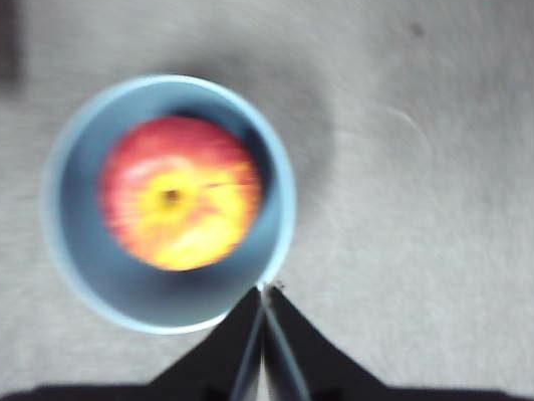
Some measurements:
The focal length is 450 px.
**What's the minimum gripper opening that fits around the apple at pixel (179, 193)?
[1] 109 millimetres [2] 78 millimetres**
[2]

